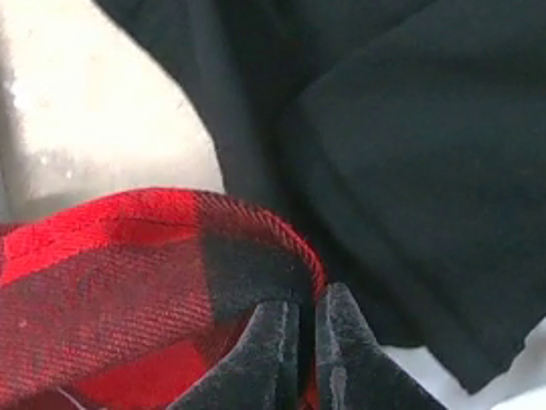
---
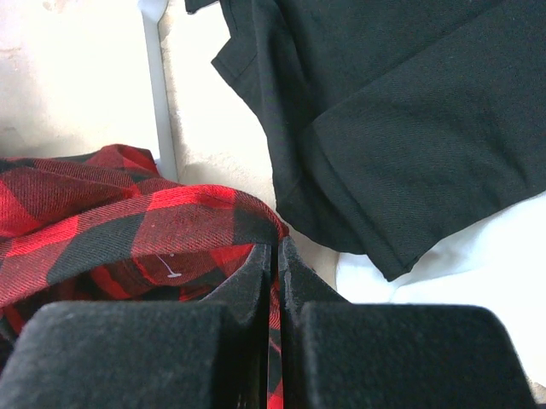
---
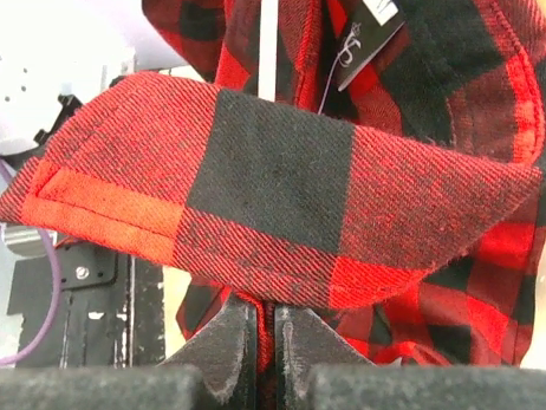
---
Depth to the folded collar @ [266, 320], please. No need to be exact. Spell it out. One hundred four millimetres.
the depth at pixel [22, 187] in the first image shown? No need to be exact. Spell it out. Three hundred four millimetres.
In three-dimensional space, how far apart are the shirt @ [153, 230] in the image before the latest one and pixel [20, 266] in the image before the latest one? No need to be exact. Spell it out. Fifty-seven millimetres.
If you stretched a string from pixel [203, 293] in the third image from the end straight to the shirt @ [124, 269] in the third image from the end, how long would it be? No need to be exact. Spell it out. Fifteen millimetres.
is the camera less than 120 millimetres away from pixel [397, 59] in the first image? No.
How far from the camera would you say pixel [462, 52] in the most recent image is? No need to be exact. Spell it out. One hundred thirty-four millimetres.
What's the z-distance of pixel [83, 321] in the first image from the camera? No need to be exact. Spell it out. One hundred thirty-five millimetres.
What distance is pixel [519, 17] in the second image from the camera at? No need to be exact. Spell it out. One hundred thirty-nine millimetres.
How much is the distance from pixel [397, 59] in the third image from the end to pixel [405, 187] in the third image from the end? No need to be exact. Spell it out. Thirty-six millimetres.
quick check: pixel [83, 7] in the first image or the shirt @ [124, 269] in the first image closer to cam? The shirt @ [124, 269] in the first image.
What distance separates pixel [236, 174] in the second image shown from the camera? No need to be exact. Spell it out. Two hundred fifty-six millimetres.
